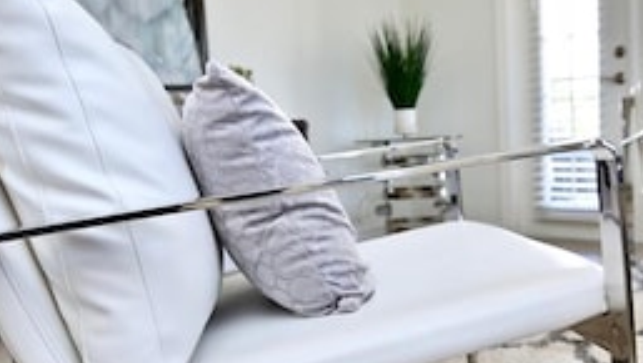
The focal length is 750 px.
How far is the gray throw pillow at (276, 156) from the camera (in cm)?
90.9
